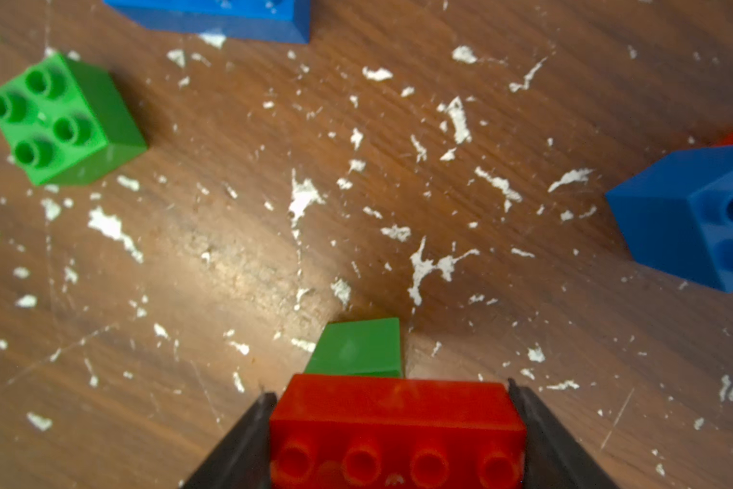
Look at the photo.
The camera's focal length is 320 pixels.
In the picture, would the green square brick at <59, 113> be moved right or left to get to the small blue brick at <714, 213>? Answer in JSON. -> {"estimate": "right"}
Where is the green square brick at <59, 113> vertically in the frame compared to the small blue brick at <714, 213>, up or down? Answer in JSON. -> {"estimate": "up"}
